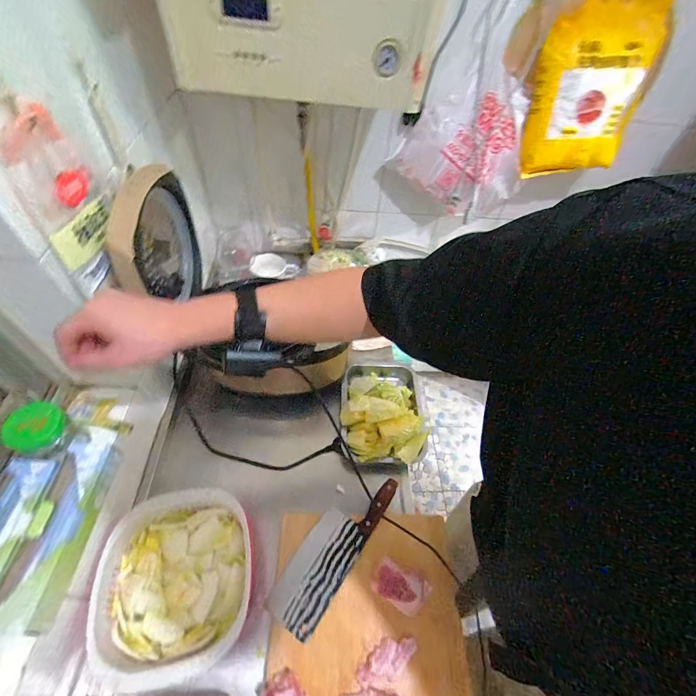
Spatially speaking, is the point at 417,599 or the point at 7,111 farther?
the point at 417,599

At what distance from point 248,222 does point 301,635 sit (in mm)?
1024

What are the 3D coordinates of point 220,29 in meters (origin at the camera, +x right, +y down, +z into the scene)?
(-0.182, -0.458, 0.494)

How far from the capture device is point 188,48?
515 millimetres

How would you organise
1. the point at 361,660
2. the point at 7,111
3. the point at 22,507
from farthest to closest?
1. the point at 361,660
2. the point at 22,507
3. the point at 7,111

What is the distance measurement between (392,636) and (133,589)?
43.5cm

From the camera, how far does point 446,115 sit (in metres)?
0.85

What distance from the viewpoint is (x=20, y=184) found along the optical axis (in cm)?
38.1

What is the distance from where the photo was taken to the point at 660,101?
1034mm

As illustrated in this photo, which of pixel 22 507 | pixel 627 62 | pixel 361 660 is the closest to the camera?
pixel 22 507

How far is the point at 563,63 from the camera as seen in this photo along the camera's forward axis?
843mm

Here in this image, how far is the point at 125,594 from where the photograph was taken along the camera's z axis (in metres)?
0.56

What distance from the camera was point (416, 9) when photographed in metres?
0.54

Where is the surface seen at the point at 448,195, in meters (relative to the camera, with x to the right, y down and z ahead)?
(0.294, -0.447, 1.007)

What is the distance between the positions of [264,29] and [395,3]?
0.20 m

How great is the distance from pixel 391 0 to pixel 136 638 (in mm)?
1041

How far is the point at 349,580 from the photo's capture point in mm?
620

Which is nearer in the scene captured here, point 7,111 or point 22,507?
point 7,111

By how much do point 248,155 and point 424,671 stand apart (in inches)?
44.88

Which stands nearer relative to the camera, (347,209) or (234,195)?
(234,195)

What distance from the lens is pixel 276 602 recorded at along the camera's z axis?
59.3 centimetres

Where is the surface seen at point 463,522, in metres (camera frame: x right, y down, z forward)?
(0.222, 0.334, 0.660)

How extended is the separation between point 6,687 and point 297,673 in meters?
0.38
